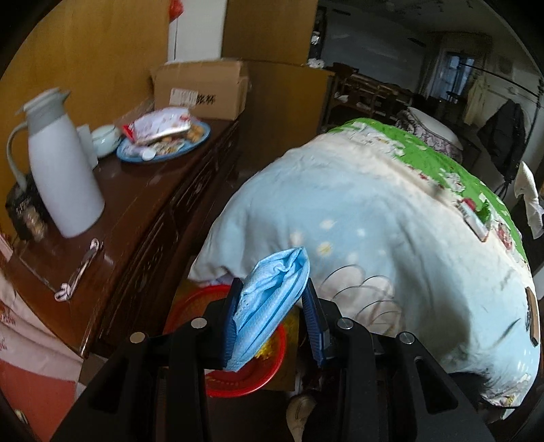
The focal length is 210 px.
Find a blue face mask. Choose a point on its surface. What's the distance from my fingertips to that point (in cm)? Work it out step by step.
Where the fingertips would meet: pixel (273, 285), depth ~ 13.1 cm
Blue face mask: pixel (276, 283), depth ~ 10.4 cm
Forward = object depth - fingertip depth = 10.4 - 13.1 = -2.7 cm
Right of the fingertips ~ 0.2 cm
Down from the fingertips ~ -0.8 cm
Total distance = sqrt(forward**2 + right**2 + down**2) = sqrt((-2.7)**2 + 0.2**2 + (-0.8)**2) = 2.8 cm
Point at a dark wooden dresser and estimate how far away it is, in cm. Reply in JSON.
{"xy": [155, 221], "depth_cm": 40.3}
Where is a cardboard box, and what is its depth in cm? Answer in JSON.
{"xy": [212, 89], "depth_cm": 67.1}
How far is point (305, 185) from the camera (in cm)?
30.9
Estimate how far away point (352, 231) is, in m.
0.265
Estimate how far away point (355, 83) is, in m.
1.436
